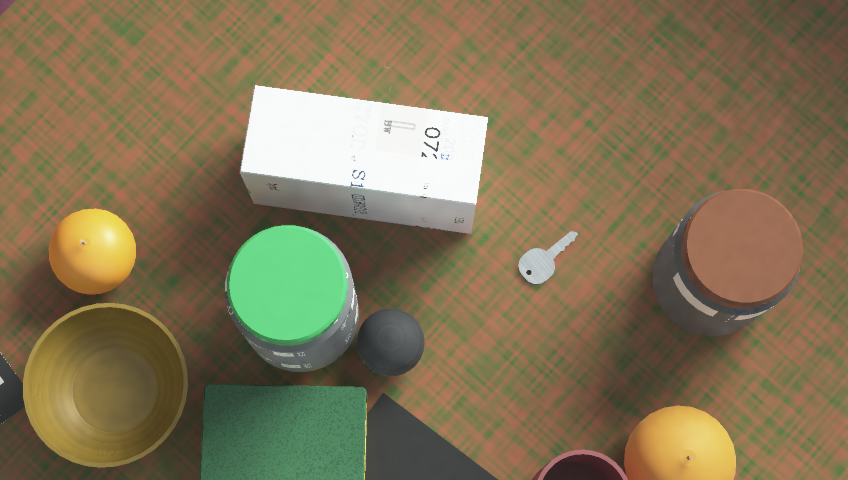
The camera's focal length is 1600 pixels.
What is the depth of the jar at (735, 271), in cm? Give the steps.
True size: about 8.2 cm
Opposite edges: (683, 219), (771, 306)
Size in the image = sqrt((771 - 683)^2 + (306 - 219)^2) = 124 px
Depth = focal length * true size / size in the image = 1600 * 8.2 / 124 = 105.8 cm
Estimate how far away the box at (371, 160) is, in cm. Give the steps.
True size: about 16.1 cm
Opposite edges: (245, 143), (479, 175)
Size in the image = sqrt((479 - 245)^2 + (175 - 143)^2) = 236 px
Depth = focal length * true size / size in the image = 1600 * 16.1 / 236 = 109.2 cm
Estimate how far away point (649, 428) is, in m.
1.098
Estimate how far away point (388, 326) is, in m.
1.121
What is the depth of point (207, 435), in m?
1.125
